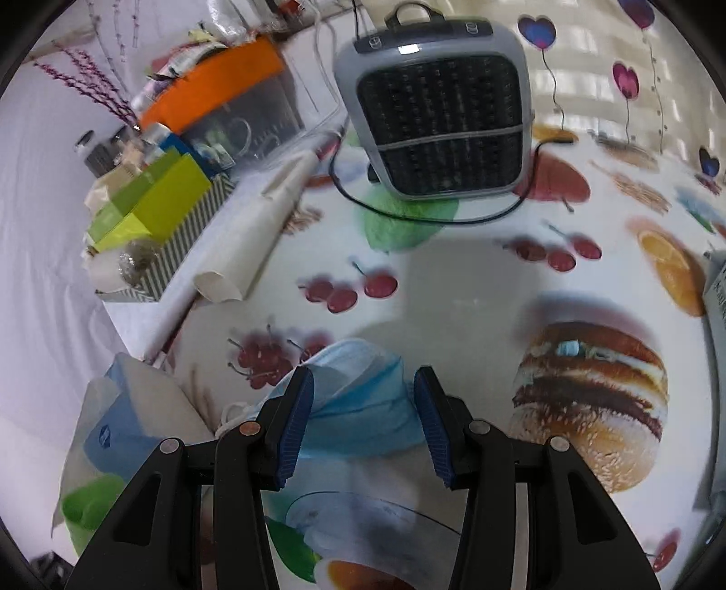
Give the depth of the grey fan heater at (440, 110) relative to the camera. Roughly 5.0 inches.
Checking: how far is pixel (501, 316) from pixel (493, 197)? Roughly 4.0 inches.
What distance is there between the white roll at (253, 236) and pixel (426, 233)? Roughly 5.2 inches.
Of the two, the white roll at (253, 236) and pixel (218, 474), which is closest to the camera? Pixel (218, 474).
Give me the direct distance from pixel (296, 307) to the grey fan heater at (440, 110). Roughly 6.0 inches.
